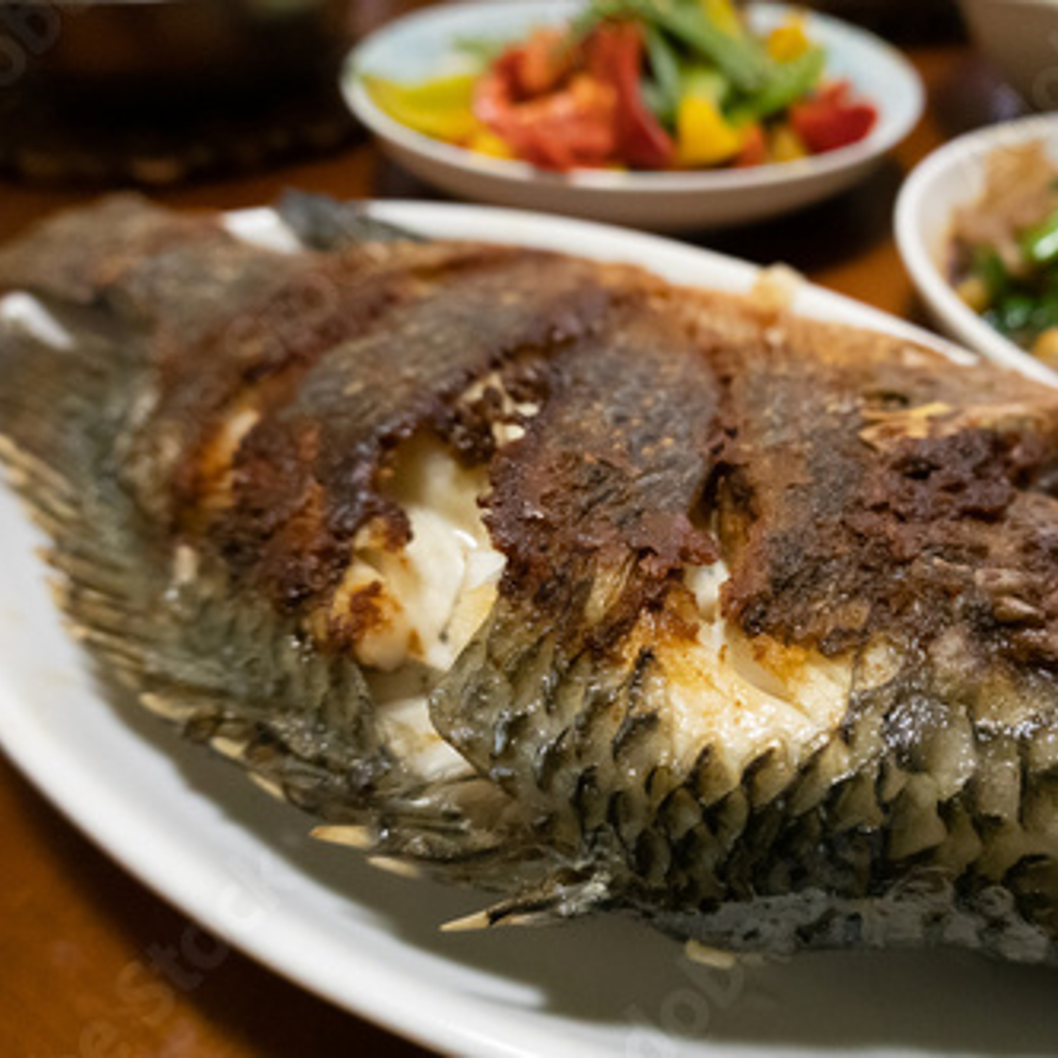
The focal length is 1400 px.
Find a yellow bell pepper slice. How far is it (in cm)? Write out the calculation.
Location: (430, 103)
Edge pixels: (366, 90), (478, 119)
Apparent size = sqrt((478 - 366)^2 + (119 - 90)^2) = 116 px
Physical size ≈ 3.8 cm
Distance = focal length * physical size / apparent size = 1400 * 3.8 / 116 = 45.9 cm
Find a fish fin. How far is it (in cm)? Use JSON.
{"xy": [135, 579], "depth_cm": 27.8}
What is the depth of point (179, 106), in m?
0.486
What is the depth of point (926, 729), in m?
0.223
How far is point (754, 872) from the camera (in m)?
0.228
